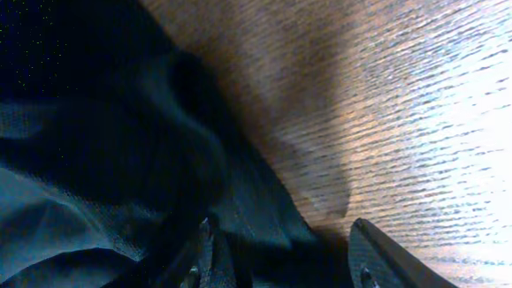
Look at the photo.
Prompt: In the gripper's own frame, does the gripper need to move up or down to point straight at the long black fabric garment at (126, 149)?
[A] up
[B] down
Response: A

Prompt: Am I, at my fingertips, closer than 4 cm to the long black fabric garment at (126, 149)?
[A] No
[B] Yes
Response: A

